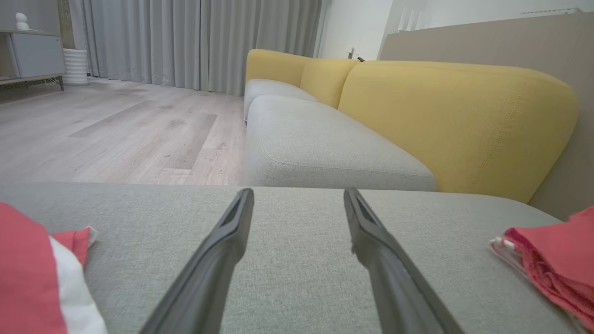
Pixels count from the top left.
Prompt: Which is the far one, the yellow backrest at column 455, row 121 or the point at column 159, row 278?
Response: the yellow backrest at column 455, row 121

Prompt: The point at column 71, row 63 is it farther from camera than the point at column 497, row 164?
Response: yep

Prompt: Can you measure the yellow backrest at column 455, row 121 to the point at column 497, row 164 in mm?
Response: about 177 millimeters

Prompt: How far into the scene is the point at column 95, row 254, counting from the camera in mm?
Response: about 193 millimeters

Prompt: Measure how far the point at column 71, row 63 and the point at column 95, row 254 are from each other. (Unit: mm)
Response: about 3069 millimeters

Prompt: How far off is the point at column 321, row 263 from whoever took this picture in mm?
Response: about 223 millimeters

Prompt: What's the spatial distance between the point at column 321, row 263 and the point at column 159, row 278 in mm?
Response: about 142 millimeters

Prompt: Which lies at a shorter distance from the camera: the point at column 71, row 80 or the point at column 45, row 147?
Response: the point at column 45, row 147

